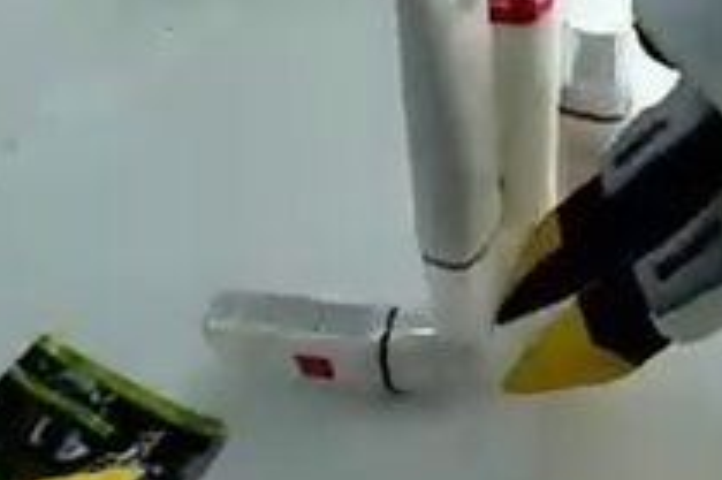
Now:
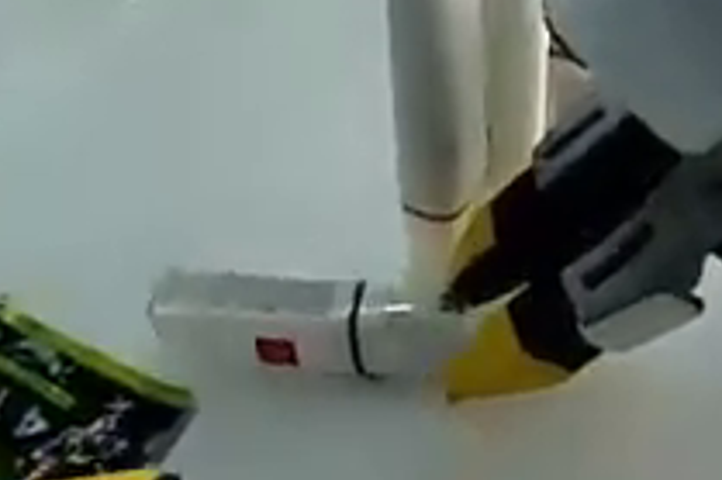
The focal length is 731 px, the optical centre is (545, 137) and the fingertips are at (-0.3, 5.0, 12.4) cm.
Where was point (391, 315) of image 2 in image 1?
[419, 338]
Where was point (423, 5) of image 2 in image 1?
[433, 68]
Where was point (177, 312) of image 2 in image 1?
[231, 327]
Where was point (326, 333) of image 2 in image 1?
[360, 352]
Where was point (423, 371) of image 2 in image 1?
[454, 384]
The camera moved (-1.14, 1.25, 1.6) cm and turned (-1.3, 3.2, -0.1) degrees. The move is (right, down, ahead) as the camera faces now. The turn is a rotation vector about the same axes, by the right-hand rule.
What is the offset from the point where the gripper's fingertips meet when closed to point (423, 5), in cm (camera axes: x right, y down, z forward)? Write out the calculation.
Match in image 1: (433, 68)
Lens distortion: small
Without the rotation = (433, 68) rotated by (1.3, -3.2, 0.1) degrees = (391, 50)
Disparity in y = 50 - 5 = 45 px
Pixels from centre = 50 - 137 = -87 px
Depth = (focal length * move down - pixels from centre * move ahead) / disparity = (731 * 1.25 - (-87) * 1.6) / 45 = (913.75 - (-139.2)) / 45 = 1052.95 / 45 = 23.4 cm
Right of the camera = (x - centre x) * depth / focal length = (423 - 545) * 23.4 / 731 = -3.9 cm
Down from the camera = (y - centre y) * depth / focal length = (5 - 137) * 23.4 / 731 = -4.2 cm
From the fingertips = (right, down, depth) - fingertips = (-3.9, -4.2, 23.4) - (-0.3, 5.0, 12.4) = (-3.6, -9.2, 11.0) cm
If I closed now, would that point be between the fingertips? no
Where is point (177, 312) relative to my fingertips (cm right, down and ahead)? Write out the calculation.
Match in image 1: (231, 327)
Lens distortion: too large to triangulate
Estimated depth ≈ 24.3 cm
Right of the camera ≈ -13.7 cm
Down from the camera ≈ 6.5 cm
From the fingertips = (right, down, depth) - fingertips = (-13.7, 6.5, 24.3) - (-0.3, 5.0, 12.4) = (-13.4, 1.5, 11.9) cm
If I closed now, would that point be between the fingertips? no
